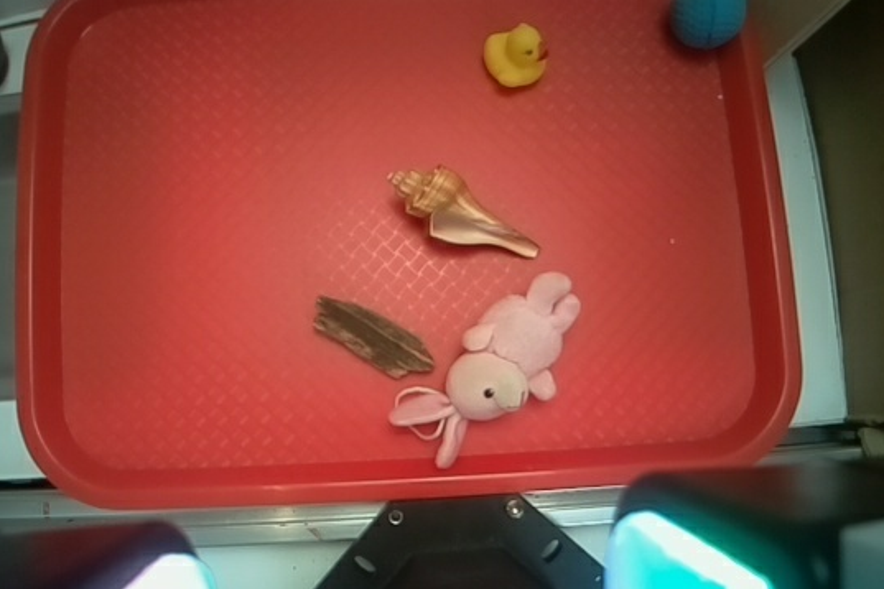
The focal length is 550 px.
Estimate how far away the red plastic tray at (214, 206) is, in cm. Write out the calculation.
Real size ≈ 41.2 cm
Edge pixels: (18, 235), (786, 235)
Apparent size = 786 - 18 = 768 px
Depth = focal length × real size / apparent size = 550 × 41.2 / 768 = 29.5 cm
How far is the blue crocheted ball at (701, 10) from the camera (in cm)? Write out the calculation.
Real size ≈ 3.9 cm
Edge pixels: (670, 10), (746, 10)
Apparent size = 746 - 670 = 76 px
Depth = focal length × real size / apparent size = 550 × 3.9 / 76 = 28.2 cm
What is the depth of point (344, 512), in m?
0.282
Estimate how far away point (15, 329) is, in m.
0.273
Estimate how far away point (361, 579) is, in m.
0.256
